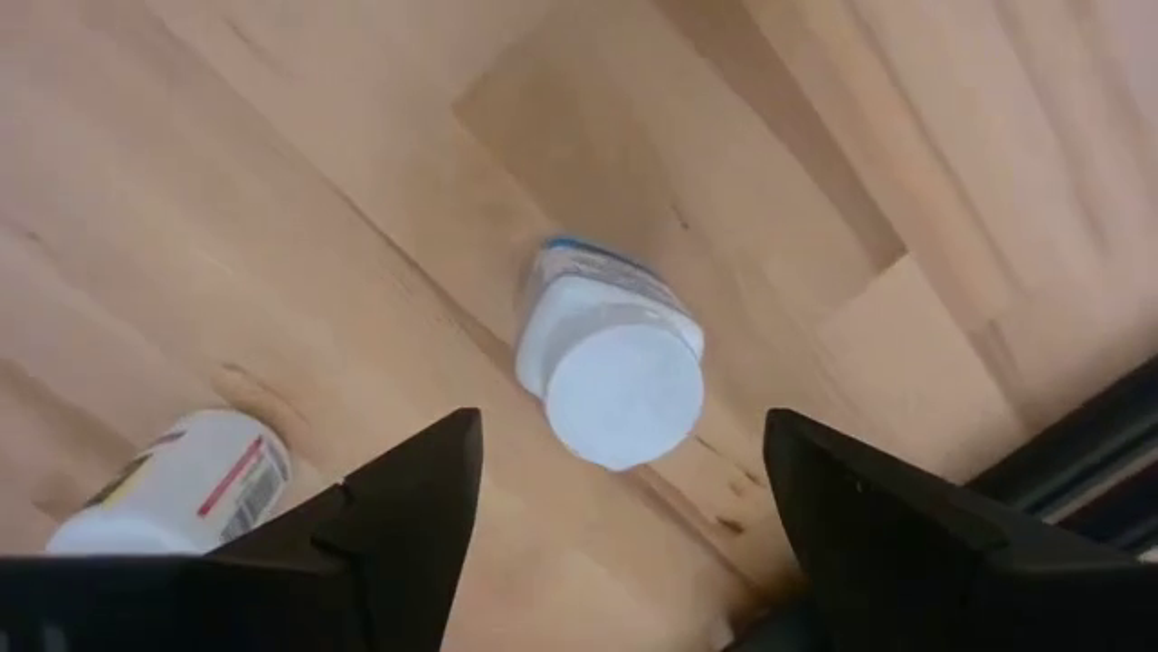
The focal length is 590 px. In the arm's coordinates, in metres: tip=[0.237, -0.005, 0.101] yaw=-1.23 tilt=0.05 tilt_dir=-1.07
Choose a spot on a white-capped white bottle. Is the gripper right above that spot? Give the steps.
White-capped white bottle: at (608, 368)
Going straight down, the gripper lands at: (612, 366)
Error right in the picture ≈ 0.000 m
Error up in the picture ≈ -0.001 m
Picture right, in the arm's axes = (cos(yaw), sin(yaw)) = (cos(-1.23), sin(-1.23)) = (0.334, -0.942)
Picture up, in the arm's axes = (-sin(yaw), cos(yaw)) = (0.942, 0.334)
Move = error right × picture right + error up × picture up = 0.000 × (0.334, -0.942) + (-0.001) × (0.942, 0.334) = (-0.001, 0.000) m
Goal = tip + move = (0.237, -0.005) + (-0.001, 0.000) = (0.236, -0.005) m
Length of the move = √((-0.001)² + 0.000²) = 0.001 m
Lined up (within 0.02 m)? 0.001 < 0.02, so yes
